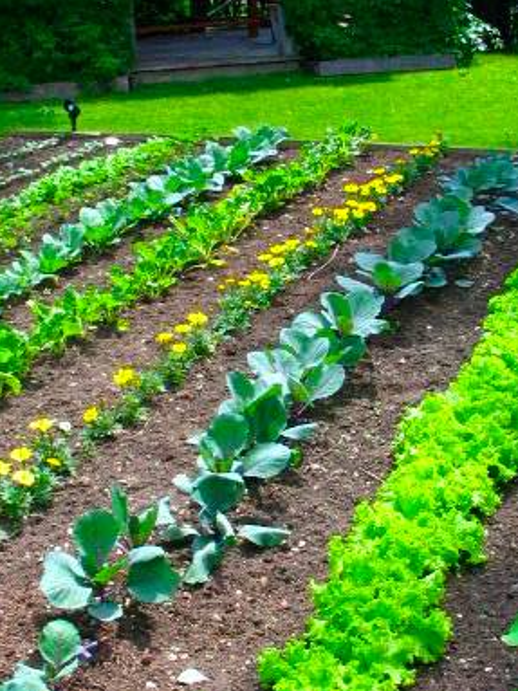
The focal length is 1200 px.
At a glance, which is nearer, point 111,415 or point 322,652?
point 322,652

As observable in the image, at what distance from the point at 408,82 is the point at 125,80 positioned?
10.2 ft

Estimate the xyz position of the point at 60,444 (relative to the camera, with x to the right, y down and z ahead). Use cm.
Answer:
(-78, 39, 475)

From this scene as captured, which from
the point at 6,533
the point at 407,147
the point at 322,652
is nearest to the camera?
the point at 322,652

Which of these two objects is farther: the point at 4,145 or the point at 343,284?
the point at 4,145

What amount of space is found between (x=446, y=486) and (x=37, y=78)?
405 inches

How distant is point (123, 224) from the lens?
7468 mm

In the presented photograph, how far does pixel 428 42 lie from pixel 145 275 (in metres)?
8.80

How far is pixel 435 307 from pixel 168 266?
1531 millimetres

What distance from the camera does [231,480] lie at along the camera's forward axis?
4.11 m

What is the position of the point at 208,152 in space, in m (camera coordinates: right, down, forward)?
(-0.36, -1.38, 8.72)

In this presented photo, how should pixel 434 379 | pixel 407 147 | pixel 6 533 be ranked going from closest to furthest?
pixel 6 533 < pixel 434 379 < pixel 407 147

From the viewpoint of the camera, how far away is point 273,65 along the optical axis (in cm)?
1436

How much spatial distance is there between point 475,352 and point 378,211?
2527 millimetres

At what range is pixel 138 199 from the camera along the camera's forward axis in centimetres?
764

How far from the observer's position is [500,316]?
18.6 feet

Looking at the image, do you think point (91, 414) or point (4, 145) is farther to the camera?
point (4, 145)

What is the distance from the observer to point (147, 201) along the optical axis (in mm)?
7629

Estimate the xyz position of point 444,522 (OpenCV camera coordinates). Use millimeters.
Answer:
(620, 589, 3976)

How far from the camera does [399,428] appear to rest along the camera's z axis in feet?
15.9

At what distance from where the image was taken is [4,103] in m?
13.0

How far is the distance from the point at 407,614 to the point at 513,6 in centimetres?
1481

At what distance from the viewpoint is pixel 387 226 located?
24.2ft
